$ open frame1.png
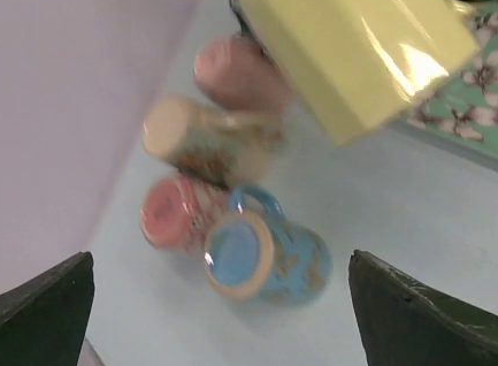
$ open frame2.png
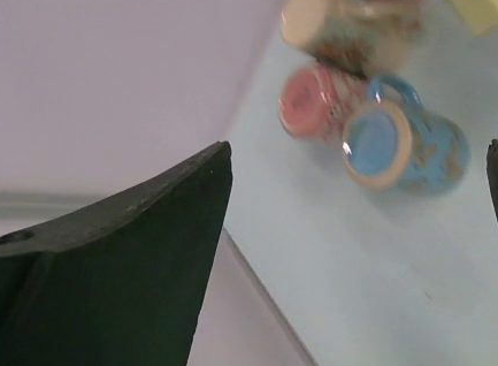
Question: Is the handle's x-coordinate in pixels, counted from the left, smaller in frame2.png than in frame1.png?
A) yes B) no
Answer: B

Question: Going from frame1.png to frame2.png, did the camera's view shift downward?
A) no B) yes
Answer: B

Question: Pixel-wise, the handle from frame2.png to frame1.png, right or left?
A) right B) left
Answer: B

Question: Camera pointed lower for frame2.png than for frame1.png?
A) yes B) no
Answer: A

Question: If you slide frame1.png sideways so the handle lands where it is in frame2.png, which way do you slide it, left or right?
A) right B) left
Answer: A

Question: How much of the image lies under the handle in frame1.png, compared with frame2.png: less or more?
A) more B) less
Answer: B

